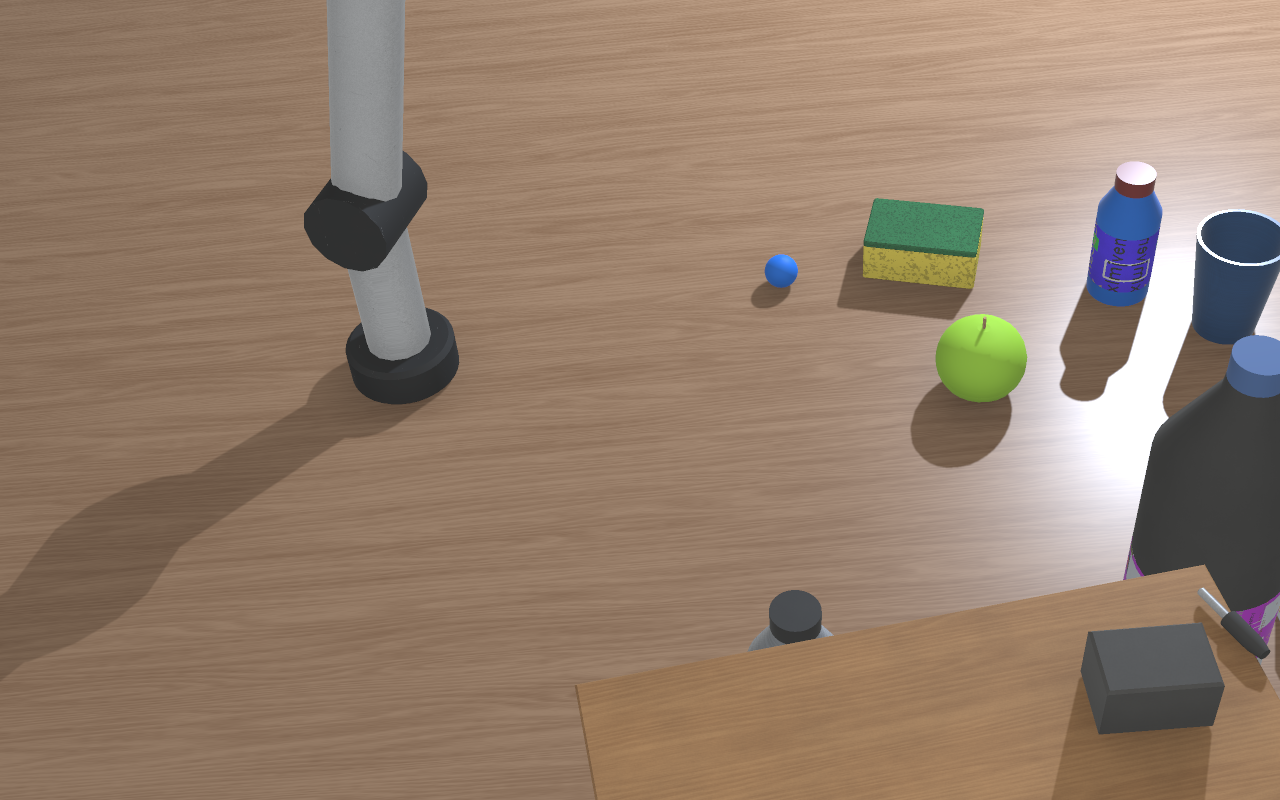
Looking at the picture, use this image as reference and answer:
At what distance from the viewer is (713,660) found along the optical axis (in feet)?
2.373

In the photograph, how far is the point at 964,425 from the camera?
4.070ft

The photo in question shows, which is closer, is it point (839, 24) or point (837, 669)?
point (837, 669)

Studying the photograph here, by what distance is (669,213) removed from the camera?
4.763 feet

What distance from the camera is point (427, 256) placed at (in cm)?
143.5

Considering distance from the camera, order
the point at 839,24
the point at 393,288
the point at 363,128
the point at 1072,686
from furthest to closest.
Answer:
1. the point at 839,24
2. the point at 393,288
3. the point at 363,128
4. the point at 1072,686

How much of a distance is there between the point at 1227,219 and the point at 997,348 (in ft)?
0.719

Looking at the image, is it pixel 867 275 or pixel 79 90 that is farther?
pixel 79 90

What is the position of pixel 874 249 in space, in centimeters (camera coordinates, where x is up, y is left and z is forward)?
(12.4, -19.3, 134.5)

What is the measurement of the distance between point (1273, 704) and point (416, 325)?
76.2 centimetres

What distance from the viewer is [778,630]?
0.925 metres

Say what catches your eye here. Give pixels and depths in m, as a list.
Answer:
- sponge [923,243]: 1.334 m
- bottle [1125,237]: 1.272 m

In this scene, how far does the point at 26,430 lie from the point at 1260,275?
97.1cm

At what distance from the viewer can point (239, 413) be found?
1.311 metres

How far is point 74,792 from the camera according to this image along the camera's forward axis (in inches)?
42.01

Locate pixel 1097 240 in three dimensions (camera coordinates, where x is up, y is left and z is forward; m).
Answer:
(0.127, -0.364, 1.296)

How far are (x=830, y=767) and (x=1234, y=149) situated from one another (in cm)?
97.3

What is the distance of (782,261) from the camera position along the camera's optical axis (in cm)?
135.1
